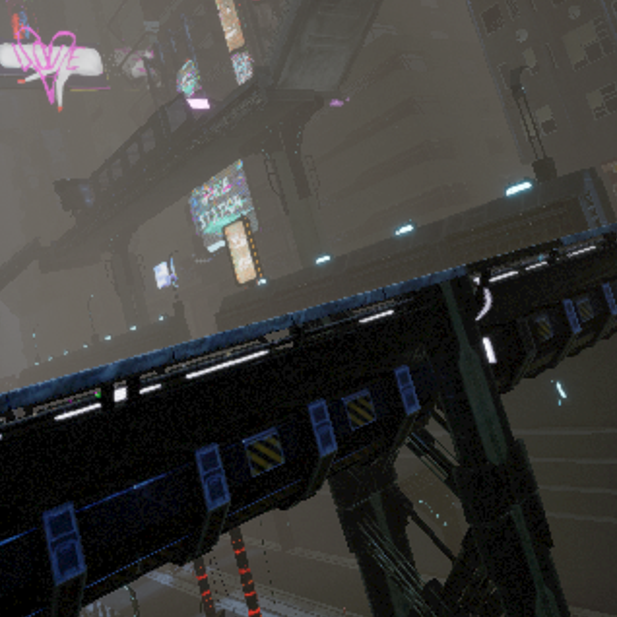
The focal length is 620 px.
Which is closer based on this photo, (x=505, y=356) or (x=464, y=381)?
(x=464, y=381)

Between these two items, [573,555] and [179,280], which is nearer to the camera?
[573,555]

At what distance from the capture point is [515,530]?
8.36 meters

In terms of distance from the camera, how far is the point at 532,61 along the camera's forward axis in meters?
29.4

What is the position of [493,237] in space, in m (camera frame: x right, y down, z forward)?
(6.80, -2.77, 23.01)

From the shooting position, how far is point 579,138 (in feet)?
95.5

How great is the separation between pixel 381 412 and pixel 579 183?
16239 mm

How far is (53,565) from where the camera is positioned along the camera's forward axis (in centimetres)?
495

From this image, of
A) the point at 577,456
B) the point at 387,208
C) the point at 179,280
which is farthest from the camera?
the point at 179,280

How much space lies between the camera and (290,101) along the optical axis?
32.8m

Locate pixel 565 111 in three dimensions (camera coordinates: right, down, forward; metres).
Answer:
(12.22, -9.52, 28.86)

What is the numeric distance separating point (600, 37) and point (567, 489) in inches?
801

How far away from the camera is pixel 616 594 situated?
22434mm

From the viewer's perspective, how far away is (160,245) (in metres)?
74.1

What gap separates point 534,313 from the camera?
9.99m

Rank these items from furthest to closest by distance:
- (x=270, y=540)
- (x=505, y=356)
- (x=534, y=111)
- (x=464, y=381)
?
(x=270, y=540)
(x=534, y=111)
(x=505, y=356)
(x=464, y=381)

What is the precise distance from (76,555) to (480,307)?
20.2ft

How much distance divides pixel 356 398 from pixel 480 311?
2.67 m

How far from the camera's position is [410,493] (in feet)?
82.9

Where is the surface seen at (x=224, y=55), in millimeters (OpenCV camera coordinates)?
(-7547, -22663, 52041)

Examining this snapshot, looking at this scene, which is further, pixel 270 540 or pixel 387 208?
pixel 387 208

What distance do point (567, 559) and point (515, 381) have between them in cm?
1697

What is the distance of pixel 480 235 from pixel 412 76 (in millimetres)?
18661
